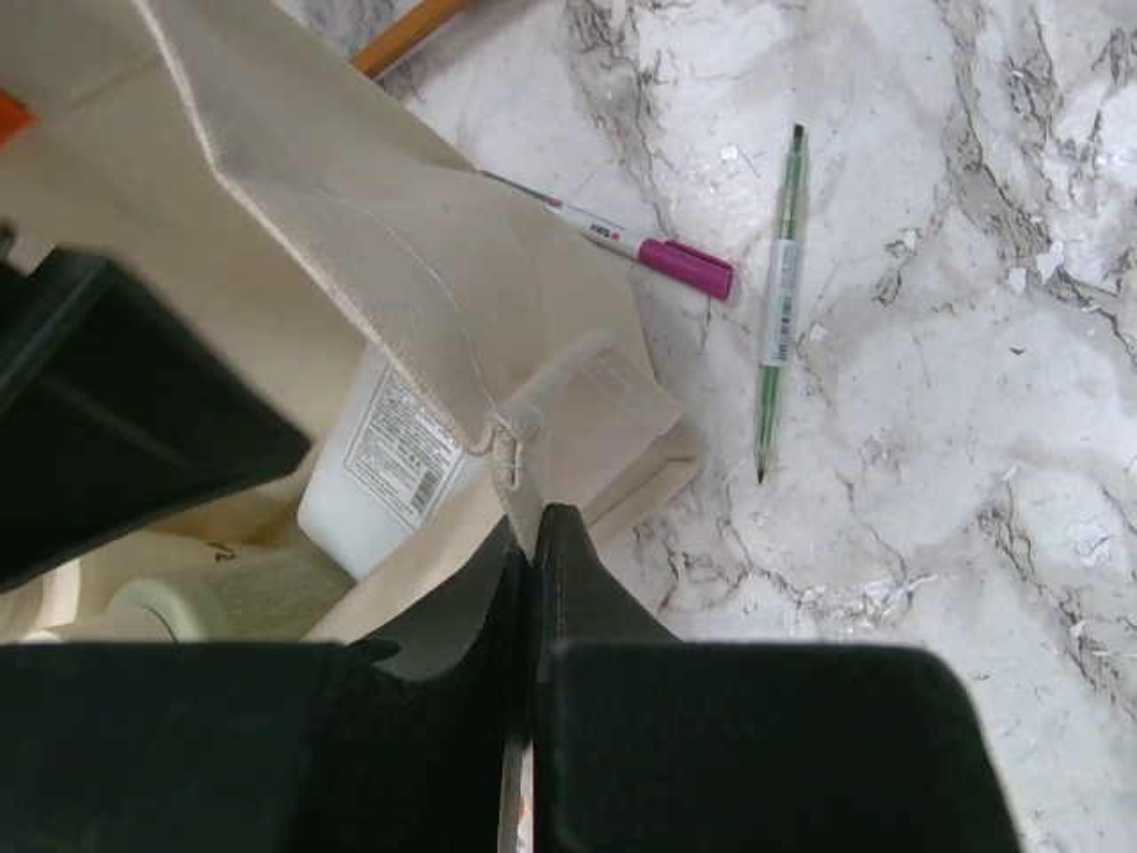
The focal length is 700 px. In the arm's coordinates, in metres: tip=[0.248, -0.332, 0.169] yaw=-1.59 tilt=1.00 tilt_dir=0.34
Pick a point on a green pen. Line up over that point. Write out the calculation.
Green pen: at (787, 240)
Where the gripper would land: (732, 492)
Gap right in the picture ≈ 0.025 m
Gap up in the picture ≈ 0.098 m
Picture right, in the arm's axes = (cos(yaw), sin(yaw)) = (cos(-1.59), sin(-1.59)) = (-0.019, -1.000)
Picture up, in the arm's axes = (-sin(yaw), cos(yaw)) = (1.000, -0.019)
Move = gap right * picture right + gap up * picture up = 0.025 * (-0.019, -1.000) + 0.098 * (1.000, -0.019) = (0.098, -0.027) m
Target = tip + move = (0.248, -0.332) + (0.098, -0.027) = (0.346, -0.359) m
Distance to move = sqrt(0.098^2 + (-0.027)^2) = 0.102 m
Lined up to begin with (within 0.02 m)? 0.102 >= 0.02, so no
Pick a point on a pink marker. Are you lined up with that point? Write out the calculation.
Pink marker: at (672, 258)
Where the gripper would land: (732, 492)
Gap right in the picture ≈ -0.021 m
Gap up in the picture ≈ 0.096 m
Picture right, in the arm's axes = (cos(yaw), sin(yaw)) = (cos(-1.59), sin(-1.59)) = (-0.019, -1.000)
Picture up, in the arm's axes = (-sin(yaw), cos(yaw)) = (1.000, -0.019)
Move = gap right * picture right + gap up * picture up = -0.021 * (-0.019, -1.000) + 0.096 * (1.000, -0.019) = (0.096, 0.019) m
Target = tip + move = (0.248, -0.332) + (0.096, 0.019) = (0.344, -0.313) m
Distance to move = sqrt(0.096^2 + 0.019^2) = 0.098 m
Lined up (within 0.02 m)? 0.098 >= 0.02, so no
